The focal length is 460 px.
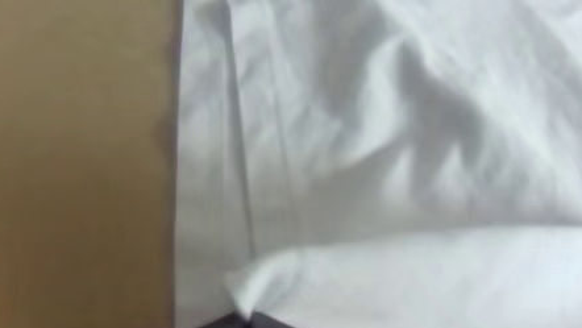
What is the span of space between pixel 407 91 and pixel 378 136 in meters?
0.042

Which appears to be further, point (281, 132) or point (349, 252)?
point (281, 132)

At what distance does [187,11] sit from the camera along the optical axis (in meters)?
0.291

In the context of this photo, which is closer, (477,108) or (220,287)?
(220,287)

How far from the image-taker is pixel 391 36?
0.990ft

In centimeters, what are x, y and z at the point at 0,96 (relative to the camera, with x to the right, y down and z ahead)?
(-18.5, -4.8, 24.9)

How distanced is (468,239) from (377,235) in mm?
52

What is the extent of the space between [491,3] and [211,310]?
319 millimetres

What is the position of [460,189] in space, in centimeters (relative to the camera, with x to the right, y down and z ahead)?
(10.1, 1.3, 25.7)

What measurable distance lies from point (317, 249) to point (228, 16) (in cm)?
16.6

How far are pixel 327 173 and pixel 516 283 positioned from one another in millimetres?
125

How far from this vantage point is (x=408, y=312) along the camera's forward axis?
0.215m

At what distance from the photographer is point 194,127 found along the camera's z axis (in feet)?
0.831

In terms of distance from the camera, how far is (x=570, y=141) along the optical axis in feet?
0.944

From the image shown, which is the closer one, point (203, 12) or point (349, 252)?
point (349, 252)

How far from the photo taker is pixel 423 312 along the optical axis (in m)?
0.216

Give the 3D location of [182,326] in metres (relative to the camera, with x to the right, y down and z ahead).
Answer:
(-0.052, 0.079, 0.207)

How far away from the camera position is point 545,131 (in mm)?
287

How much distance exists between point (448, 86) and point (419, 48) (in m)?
0.034

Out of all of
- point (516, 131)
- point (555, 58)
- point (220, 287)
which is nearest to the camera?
point (220, 287)

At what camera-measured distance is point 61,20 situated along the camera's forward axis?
0.279m

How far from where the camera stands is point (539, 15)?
0.344 metres

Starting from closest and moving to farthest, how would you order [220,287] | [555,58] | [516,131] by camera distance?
[220,287] < [516,131] < [555,58]
